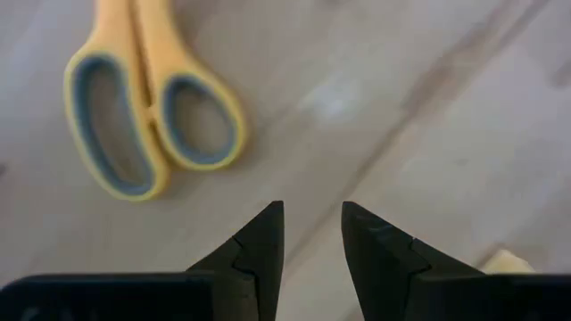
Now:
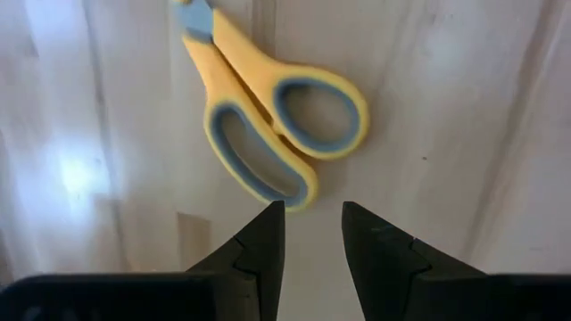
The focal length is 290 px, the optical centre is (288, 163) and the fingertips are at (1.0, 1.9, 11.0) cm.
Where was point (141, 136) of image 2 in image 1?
out of view
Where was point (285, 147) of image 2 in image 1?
[151, 136]
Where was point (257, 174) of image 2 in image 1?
[105, 149]
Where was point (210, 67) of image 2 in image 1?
[112, 12]
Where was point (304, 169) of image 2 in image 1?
[161, 165]
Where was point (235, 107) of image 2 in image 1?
[118, 69]
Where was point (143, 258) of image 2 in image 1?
out of view
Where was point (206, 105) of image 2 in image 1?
[84, 47]
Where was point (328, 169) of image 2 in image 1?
[181, 176]
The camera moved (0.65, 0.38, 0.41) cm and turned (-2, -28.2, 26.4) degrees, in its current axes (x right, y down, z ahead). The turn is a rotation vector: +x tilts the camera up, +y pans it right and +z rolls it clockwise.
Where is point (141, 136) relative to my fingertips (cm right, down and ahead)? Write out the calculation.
Same point in image 1: out of view, so can't triangulate
Depth by eye ≈ 16.2 cm
Right of the camera = (x - centre x) · depth / focal length = (141 - 288) · 16.2 / 290 = -8.2 cm
Down from the camera = (y - centre y) · depth / focal length = (136 - 163) · 16.2 / 290 = -1.5 cm
Offset = (right, down, depth) - fingertips = (-8.2, -1.5, 16.2) - (1.0, 1.9, 11.0) = (-9.2, -3.4, 5.2) cm
Between the fingers? no
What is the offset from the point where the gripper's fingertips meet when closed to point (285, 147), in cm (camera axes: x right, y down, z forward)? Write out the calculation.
Same point in image 1: (151, 136)
Lens distortion: small
With the camera's turn undone = (151, 136) rotated by (2, 28.2, -26.4) degrees = (298, 156)
Parallax in x = 298 - 285 = 13 px
Pixels from centre = 298 - 288 = 10 px
Depth = (focal length · move right - pixels from centre · move ahead) / parallax = (290 · 0.65 - 10 · 0.41) / 13 = (188.5 - 4.1) / 13 = 184.4 / 13 = 14.2 cm
Right of the camera = (x - centre x) · depth / focal length = (285 - 288) · 14.2 / 290 = -0.1 cm
Down from the camera = (y - centre y) · depth / focal length = (147 - 163) · 14.2 / 290 = -0.8 cm
Offset = (right, down, depth) - fingertips = (-0.1, -0.8, 14.2) - (1.0, 1.9, 11.0) = (-1.1, -2.7, 3.2) cm
Between the fingers? no
